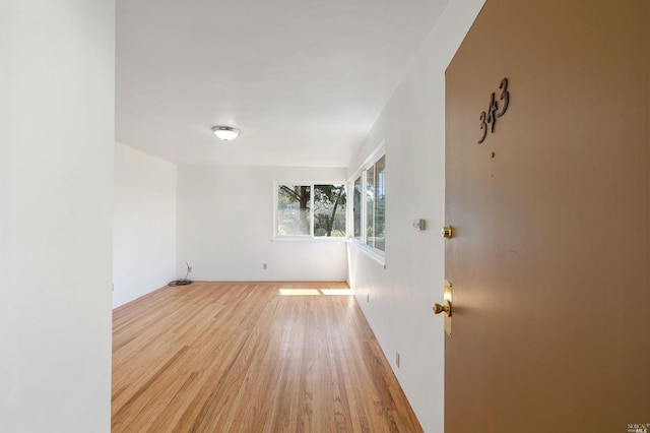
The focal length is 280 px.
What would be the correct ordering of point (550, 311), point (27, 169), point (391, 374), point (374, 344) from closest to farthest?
1. point (550, 311)
2. point (27, 169)
3. point (391, 374)
4. point (374, 344)

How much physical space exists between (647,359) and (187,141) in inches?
175

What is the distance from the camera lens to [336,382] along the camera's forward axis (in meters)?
2.14

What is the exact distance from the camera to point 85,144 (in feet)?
2.94

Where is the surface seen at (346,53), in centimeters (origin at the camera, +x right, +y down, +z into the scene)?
(14, -105, 179)

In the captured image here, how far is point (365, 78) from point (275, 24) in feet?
2.73

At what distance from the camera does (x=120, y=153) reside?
4.03 metres

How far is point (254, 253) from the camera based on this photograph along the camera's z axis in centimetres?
573

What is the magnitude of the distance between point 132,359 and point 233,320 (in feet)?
3.74

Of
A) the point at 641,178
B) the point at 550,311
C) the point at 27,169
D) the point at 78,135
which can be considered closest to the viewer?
the point at 641,178

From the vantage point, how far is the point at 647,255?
0.34 m

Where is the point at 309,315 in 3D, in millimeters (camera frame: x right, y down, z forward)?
(-210, 1319, 3684)

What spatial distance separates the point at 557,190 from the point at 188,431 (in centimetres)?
215

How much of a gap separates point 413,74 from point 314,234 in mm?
4280

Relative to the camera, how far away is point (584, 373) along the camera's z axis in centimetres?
42

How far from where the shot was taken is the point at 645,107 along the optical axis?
1.12 ft

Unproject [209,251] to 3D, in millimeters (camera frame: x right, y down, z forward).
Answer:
(-2378, 723, 5703)

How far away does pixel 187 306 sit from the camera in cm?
407

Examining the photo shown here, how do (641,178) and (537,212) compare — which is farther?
(537,212)

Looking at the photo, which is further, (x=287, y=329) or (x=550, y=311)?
(x=287, y=329)

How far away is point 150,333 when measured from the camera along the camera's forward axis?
3.09m

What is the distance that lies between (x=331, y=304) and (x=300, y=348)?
1498mm

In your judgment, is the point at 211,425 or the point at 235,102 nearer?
the point at 211,425
